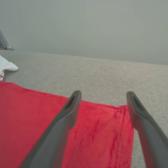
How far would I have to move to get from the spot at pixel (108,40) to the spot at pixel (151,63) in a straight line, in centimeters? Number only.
20.7
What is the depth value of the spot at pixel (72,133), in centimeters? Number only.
16.2
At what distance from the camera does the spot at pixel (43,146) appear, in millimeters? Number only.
62
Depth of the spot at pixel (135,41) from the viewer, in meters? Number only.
0.431
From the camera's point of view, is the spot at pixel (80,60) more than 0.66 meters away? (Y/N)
N
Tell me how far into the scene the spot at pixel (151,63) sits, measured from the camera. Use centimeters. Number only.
46.0
